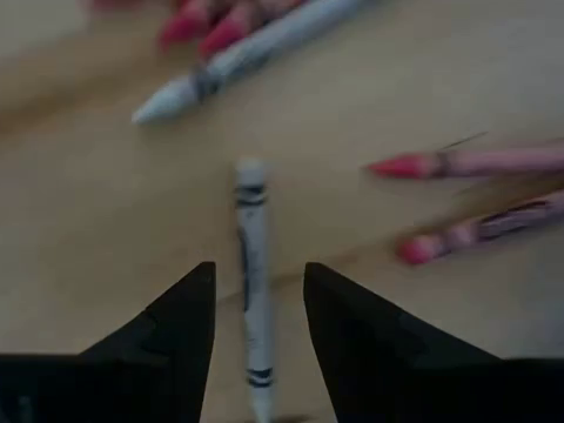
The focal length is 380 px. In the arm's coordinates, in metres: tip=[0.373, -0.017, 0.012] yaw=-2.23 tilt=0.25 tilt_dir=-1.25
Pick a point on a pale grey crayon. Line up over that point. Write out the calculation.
Pale grey crayon: pixel (253, 282)
Spot straight below the gripper: (252, 266)
Error right in the picture: about 0.001 m
Error up in the picture: about -0.006 m
Picture right, in the arm's axes = (cos(yaw), sin(yaw)) = (cos(-2.23), sin(-2.23)) = (-0.612, -0.790)
Picture up, in the arm's axes = (-sin(yaw), cos(yaw)) = (0.790, -0.612)
Move = error right * picture right + error up * picture up = 0.001 * (-0.612, -0.790) + (-0.006) * (0.790, -0.612) = (-0.005, 0.003) m
Goal = tip + move = (0.373, -0.017) + (-0.005, 0.003) = (0.368, -0.014) m
Distance to move = sqrt((-0.005)^2 + 0.003^2) = 0.006 m
Lined up before the move (within 0.02 m)? 0.006 < 0.02, so yes
